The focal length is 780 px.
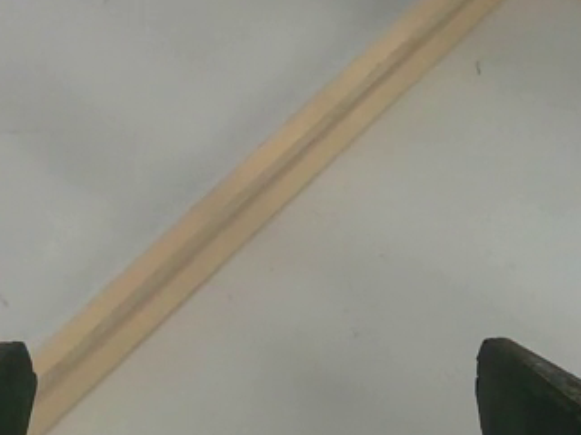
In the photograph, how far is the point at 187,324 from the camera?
1.328 ft

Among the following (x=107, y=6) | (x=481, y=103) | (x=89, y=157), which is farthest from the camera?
(x=107, y=6)

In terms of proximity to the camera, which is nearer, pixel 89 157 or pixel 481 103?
pixel 481 103

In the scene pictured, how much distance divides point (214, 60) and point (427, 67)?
129 mm

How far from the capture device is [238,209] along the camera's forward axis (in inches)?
15.79

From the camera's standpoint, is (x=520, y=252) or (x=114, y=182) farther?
(x=114, y=182)

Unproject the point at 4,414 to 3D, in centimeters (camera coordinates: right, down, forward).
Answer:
(-4.9, 3.4, 12.9)

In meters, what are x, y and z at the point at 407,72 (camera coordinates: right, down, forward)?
(0.064, -0.079, 0.434)

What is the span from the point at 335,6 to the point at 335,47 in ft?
0.101

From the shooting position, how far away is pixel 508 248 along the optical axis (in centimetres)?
38.9

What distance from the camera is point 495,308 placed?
377 mm

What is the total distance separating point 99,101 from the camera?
0.483 meters

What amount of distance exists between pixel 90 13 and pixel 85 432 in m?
0.278

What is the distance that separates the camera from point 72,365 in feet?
1.251

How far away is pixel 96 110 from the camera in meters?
0.481

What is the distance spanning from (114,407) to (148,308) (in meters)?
0.054

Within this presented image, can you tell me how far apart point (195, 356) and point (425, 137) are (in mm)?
170

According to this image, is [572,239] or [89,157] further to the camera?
[89,157]

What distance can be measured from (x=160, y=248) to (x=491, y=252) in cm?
16.4

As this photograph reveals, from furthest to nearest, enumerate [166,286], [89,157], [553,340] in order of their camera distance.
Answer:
[89,157], [166,286], [553,340]

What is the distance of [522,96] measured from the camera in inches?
16.76

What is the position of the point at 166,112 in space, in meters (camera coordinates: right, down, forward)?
(-0.075, -0.063, 0.469)

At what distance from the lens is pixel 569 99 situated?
1.375 ft
